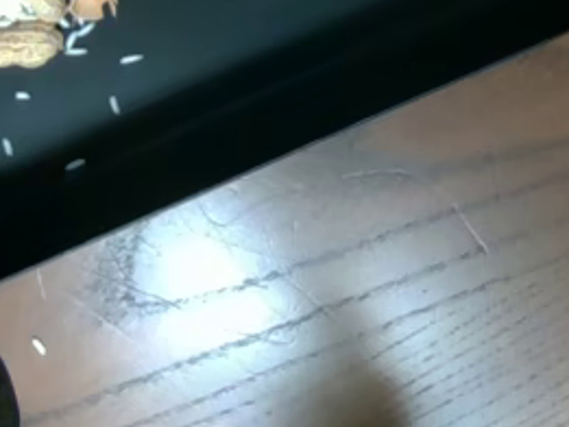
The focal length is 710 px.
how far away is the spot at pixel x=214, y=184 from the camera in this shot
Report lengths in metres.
0.203
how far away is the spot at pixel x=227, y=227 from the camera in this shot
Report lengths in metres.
0.253
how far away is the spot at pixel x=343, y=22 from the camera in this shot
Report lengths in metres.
0.222
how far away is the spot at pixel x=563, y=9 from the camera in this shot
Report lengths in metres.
0.200
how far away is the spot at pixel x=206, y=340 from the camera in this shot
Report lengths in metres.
0.272
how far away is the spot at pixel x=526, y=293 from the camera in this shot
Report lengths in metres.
0.271
